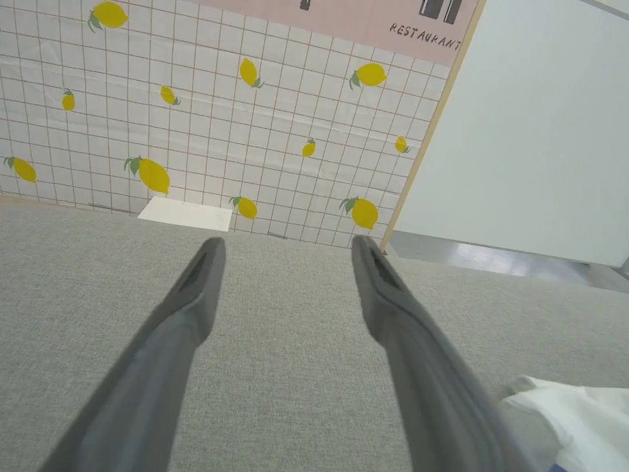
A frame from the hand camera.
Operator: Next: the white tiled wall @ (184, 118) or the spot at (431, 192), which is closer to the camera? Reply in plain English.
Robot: Closer: the white tiled wall @ (184, 118)
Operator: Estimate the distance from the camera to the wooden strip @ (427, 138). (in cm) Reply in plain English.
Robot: Approximately 83.8 cm.
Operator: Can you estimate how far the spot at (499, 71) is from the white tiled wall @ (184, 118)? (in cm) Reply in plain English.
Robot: Around 88.6 cm, point to point.
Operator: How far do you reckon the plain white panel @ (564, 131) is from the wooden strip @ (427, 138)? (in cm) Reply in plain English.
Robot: Just about 57.0 cm.
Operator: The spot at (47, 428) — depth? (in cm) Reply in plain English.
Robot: That's 15.2 cm.
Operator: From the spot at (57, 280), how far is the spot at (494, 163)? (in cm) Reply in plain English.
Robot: I get 120.0 cm.
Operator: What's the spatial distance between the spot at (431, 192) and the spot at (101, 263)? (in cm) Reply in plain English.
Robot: Best guess: 104.6 cm.
